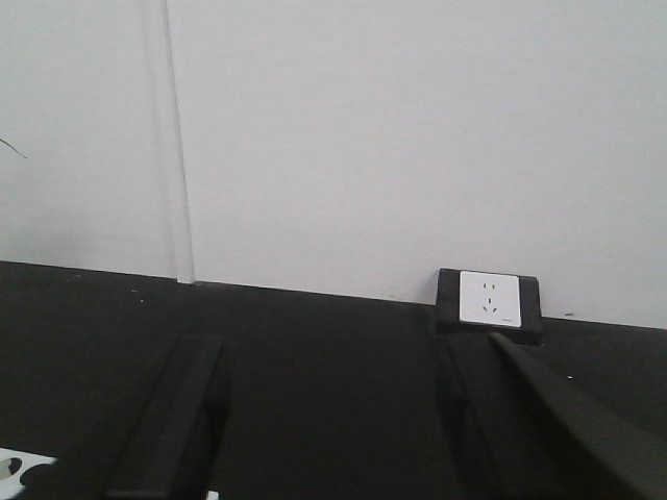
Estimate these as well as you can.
Query: dist point [146, 253] to point [350, 272]? Give it in m. No need to be exact. Just the number.
Result: 0.36
Query: Going by depth from the camera, is point [476, 91] the nearer one relative to point [350, 272]?
Result: yes
Query: Can you tell how far point [398, 390] is from the camera? Give it in m. No need to be exact. Just the number.
Result: 0.65
Query: Please determine how far apart point [398, 390] and point [476, 91] are. Give it in m. No need to be exact. Just the number.
Result: 0.41
Query: How far does the camera sit from point [380, 157]? Give it in m. No need to be exact. Just the number.
Result: 0.77
Query: Compute the depth of point [262, 302] in camera coordinates. Give it in m. No need to be exact. Just the number.
Result: 0.84
